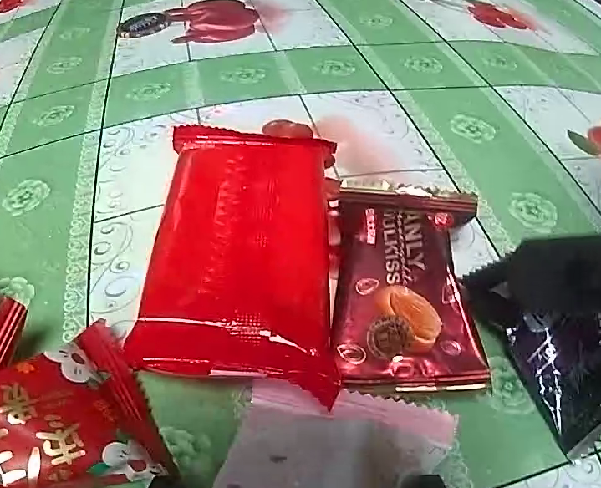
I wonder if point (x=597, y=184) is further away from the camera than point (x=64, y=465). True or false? true
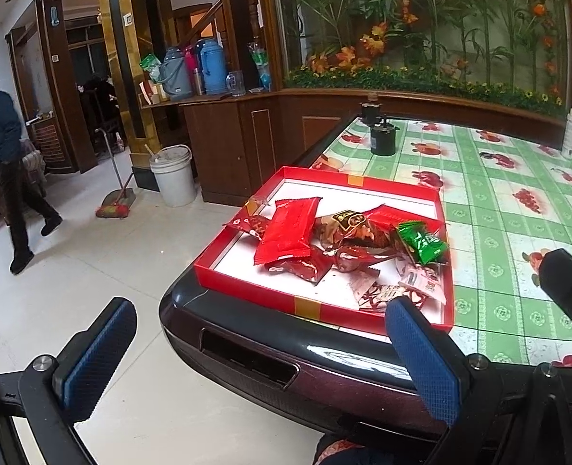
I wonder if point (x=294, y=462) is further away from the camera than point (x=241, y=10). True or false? false
